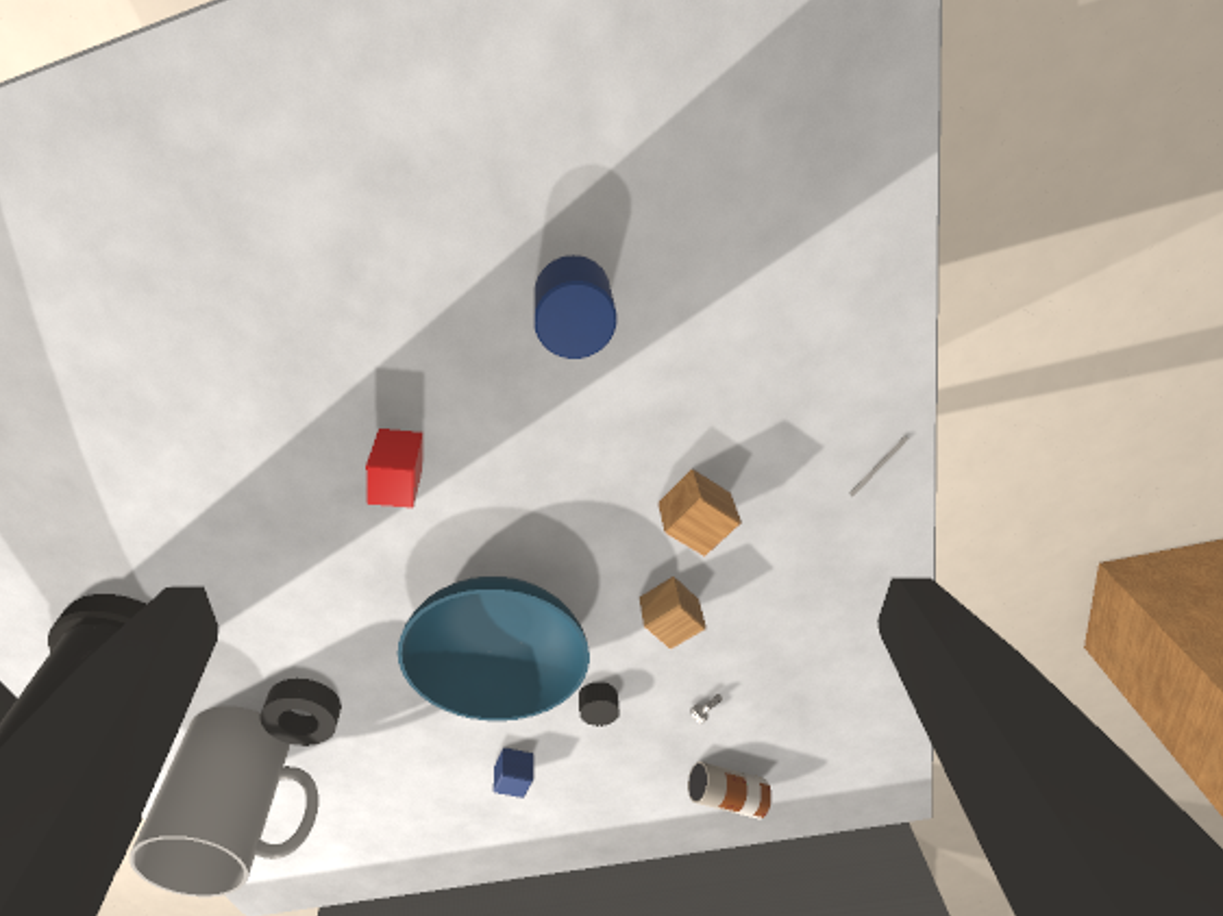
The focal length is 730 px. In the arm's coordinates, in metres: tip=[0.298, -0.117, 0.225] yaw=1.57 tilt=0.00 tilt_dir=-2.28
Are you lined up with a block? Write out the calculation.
Block: pixel (394, 468)
Going straight down, the gripper lands at: (538, 162)
Offset right in the image ~ -0.084 m
Offset up in the image ~ -0.152 m
Image right, in the arm's axes = (cos(yaw), sin(yaw)) = (cos(1.57), sin(1.57)) = (0.001, 1.000)
Image up, in the arm's axes = (-sin(yaw), cos(yaw)) = (-1.000, 0.001)
Move = offset right * image right + offset up * image up = -0.084 * (0.001, 1.000) + (-0.152) * (-1.000, 0.001) = (0.152, -0.084) m
Target = tip + move = (0.298, -0.117) + (0.152, -0.084) = (0.450, -0.201) m
Length of the move = sqrt(0.152**2 + (-0.084)**2) = 0.174 m
Lined up (within 0.02 m)? 0.174 >= 0.02, so no
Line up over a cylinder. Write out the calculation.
Cylinder: pixel (573, 307)
Going straight down, the gripper lands at: (538, 162)
Offset right in the image ~ 0.016 m
Offset up in the image ~ -0.059 m
Image right, in the arm's axes = (cos(yaw), sin(yaw)) = (cos(1.57), sin(1.57)) = (0.001, 1.000)
Image up, in the arm's axes = (-sin(yaw), cos(yaw)) = (-1.000, 0.001)
Move = offset right * image right + offset up * image up = 0.016 * (0.001, 1.000) + (-0.059) * (-1.000, 0.001) = (0.059, 0.016) m
Target = tip + move = (0.298, -0.117) + (0.059, 0.016) = (0.357, -0.101) m
Length of the move = sqrt(0.059**2 + 0.016**2) = 0.061 m
Lined up before moving (within 0.02 m)? 0.061 >= 0.02, so no
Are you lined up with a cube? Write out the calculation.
Cube: pixel (699, 512)
Going straight down, the gripper lands at: (538, 162)
Offset right in the image ~ 0.092 m
Offset up in the image ~ -0.192 m
Image right, in the arm's axes = (cos(yaw), sin(yaw)) = (cos(1.57), sin(1.57)) = (0.001, 1.000)
Image up, in the arm's axes = (-sin(yaw), cos(yaw)) = (-1.000, 0.001)
Move = offset right * image right + offset up * image up = 0.092 * (0.001, 1.000) + (-0.192) * (-1.000, 0.001) = (0.192, 0.092) m
Target = tip + move = (0.298, -0.117) + (0.192, 0.092) = (0.490, -0.025) m
Length of the move = sqrt(0.192**2 + 0.092**2) = 0.213 m
Lined up (within 0.02 m)? 0.213 >= 0.02, so no
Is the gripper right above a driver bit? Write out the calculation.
Driver bit: pixel (878, 466)
Going straight down, the gripper lands at: (538, 162)
Offset right in the image ~ 0.207 m
Offset up in the image ~ -0.182 m
Image right, in the arm's axes = (cos(yaw), sin(yaw)) = (cos(1.57), sin(1.57)) = (0.001, 1.000)
Image up, in the arm's axes = (-sin(yaw), cos(yaw)) = (-1.000, 0.001)
Move = offset right * image right + offset up * image up = 0.207 * (0.001, 1.000) + (-0.182) * (-1.000, 0.001) = (0.182, 0.207) m
Target = tip + move = (0.298, -0.117) + (0.182, 0.207) = (0.480, 0.090) m
Length of the move = sqrt(0.182**2 + 0.207**2) = 0.276 m
Lined up (within 0.02 m)? 0.276 >= 0.02, so no
